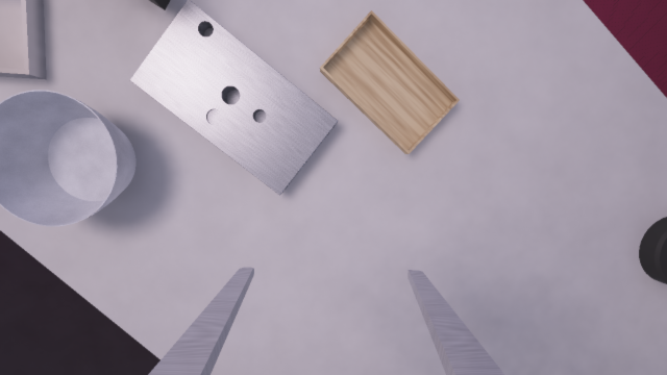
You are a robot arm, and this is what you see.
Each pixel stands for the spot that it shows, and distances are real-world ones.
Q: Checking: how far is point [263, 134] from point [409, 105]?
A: About 0.17 metres
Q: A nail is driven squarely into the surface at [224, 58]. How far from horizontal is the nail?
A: About 90°
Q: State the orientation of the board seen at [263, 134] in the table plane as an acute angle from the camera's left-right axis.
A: About 38°
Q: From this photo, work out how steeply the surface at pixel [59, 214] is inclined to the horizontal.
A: About 72°
